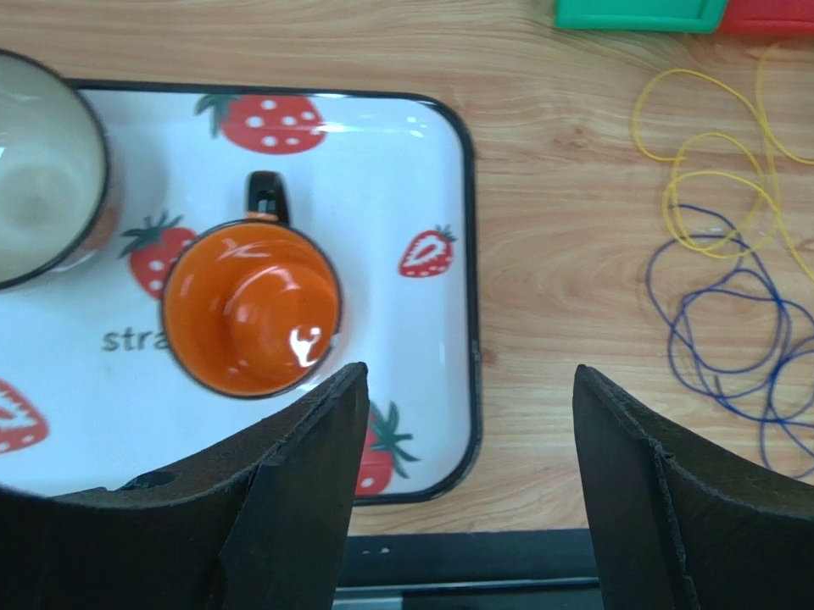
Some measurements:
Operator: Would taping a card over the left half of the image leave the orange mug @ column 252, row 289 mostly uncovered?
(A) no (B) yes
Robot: (A) no
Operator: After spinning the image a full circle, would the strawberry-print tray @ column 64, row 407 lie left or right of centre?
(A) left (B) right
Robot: (A) left
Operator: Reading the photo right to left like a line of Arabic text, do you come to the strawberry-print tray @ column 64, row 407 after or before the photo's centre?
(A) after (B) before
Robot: (A) after
